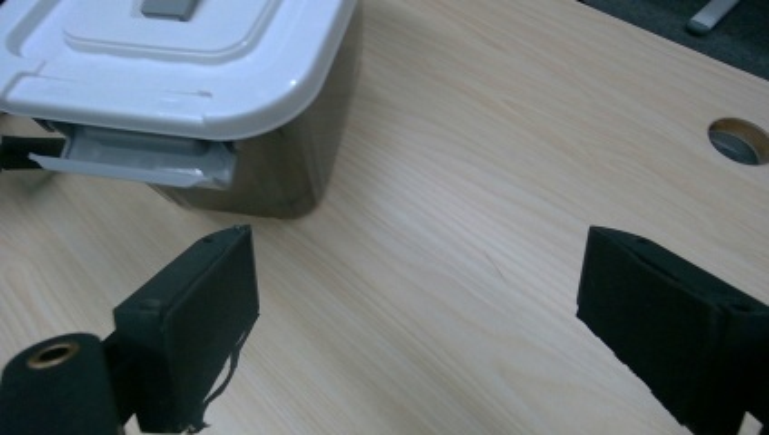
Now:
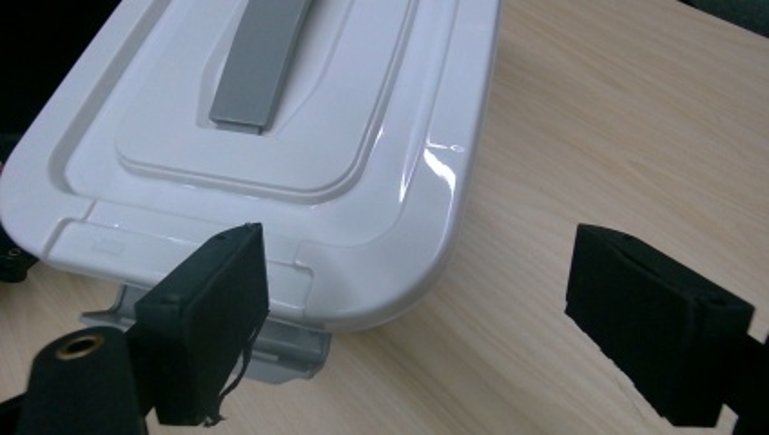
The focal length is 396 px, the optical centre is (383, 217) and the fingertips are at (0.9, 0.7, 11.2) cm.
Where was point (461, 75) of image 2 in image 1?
out of view
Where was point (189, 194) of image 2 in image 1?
[124, 62]
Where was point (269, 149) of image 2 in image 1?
[187, 29]
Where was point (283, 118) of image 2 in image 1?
[199, 12]
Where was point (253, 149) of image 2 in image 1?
[174, 29]
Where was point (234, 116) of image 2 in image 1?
[160, 9]
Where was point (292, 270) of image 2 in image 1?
[198, 96]
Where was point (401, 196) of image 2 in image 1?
[282, 49]
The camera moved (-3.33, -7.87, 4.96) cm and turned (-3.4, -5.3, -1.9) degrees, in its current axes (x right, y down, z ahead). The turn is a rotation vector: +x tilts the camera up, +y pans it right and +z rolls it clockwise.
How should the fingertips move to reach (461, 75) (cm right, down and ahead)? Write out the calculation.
Same point in image 1: out of view, so can't triangulate
Estimated depth ≈ 15.1 cm
Right of the camera = (x - centre x) * depth / focal length = (461 - 383) * 15.1 / 396 = 3.0 cm
Down from the camera = (y - centre y) * depth / focal length = (75 - 217) * 15.1 / 396 = -5.4 cm
From the fingertips = (right, down, depth) - fingertips = (3.0, -5.4, 15.1) - (0.9, 0.7, 11.2) = (2.1, -6.1, 3.9) cm
Between the fingers? no
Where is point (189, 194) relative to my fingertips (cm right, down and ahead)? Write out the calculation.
Same point in image 1: (124, 62)
Lens distortion: small
With the camera's turn undone = (124, 62) rotated by (3.4, 5.3, 1.9) degrees = (173, 36)
Parallax in y = 36 - 194 = -158 px
Pixels from centre = 36 - 217 = -181 px
Depth = (focal length * move down - pixels from centre * move ahead) / parallax = (396 * (-7.87) - (-181) * 4.96) / (-158) = (-3116.52 - (-897.76)) / (-158) = -2218.76 / (-158) = 14.0 cm
Right of the camera = (x - centre x) * depth / focal length = (189 - 383) * 14.0 / 396 = -6.9 cm
Down from the camera = (y - centre y) * depth / focal length = (194 - 217) * 14.0 / 396 = -0.8 cm
From the fingertips = (right, down, depth) - fingertips = (-6.9, -0.8, 14.0) - (0.9, 0.7, 11.2) = (-7.8, -1.5, 2.8) cm
Between the fingers? no
